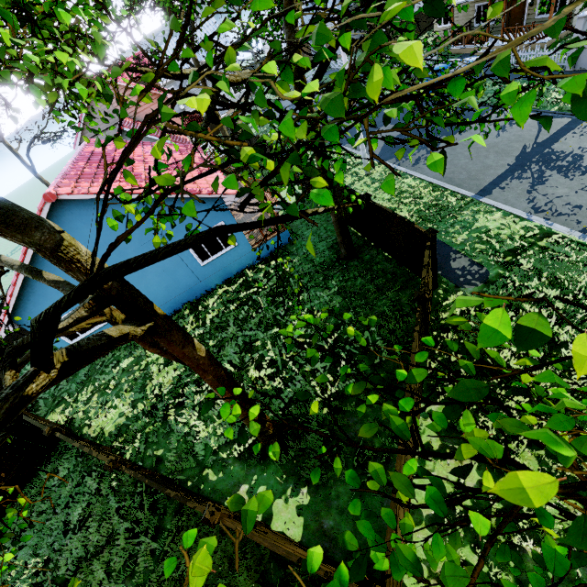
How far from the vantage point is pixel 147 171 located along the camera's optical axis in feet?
43.4

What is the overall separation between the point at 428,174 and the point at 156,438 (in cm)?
1701

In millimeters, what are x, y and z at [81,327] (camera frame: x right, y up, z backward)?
(-3301, -535, -4562)

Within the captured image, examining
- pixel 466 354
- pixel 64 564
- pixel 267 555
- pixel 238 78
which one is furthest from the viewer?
pixel 64 564

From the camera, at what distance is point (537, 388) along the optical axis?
2.01 metres

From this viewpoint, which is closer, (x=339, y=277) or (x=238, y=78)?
(x=238, y=78)

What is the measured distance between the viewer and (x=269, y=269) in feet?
46.8

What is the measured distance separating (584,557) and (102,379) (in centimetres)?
1576

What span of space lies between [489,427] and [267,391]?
6.42 meters

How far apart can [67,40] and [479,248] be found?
39.6 feet

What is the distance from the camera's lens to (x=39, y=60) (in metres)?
2.28

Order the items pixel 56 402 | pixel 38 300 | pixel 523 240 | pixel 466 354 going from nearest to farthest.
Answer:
pixel 466 354 → pixel 523 240 → pixel 38 300 → pixel 56 402

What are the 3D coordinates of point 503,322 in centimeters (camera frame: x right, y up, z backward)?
(62, -8, -86)

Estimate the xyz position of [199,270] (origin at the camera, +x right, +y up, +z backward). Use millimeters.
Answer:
(-4519, 1124, -14109)

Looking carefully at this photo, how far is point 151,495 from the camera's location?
9031mm

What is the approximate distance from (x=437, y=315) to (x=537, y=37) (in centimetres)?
2300

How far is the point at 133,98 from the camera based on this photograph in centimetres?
2333

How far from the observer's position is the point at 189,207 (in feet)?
4.15

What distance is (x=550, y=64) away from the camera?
110 centimetres

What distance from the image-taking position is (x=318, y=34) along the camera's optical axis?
1.24 m

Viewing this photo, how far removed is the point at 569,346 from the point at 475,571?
9066 millimetres

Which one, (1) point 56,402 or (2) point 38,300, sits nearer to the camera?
(2) point 38,300

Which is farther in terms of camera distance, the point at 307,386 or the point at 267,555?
the point at 307,386
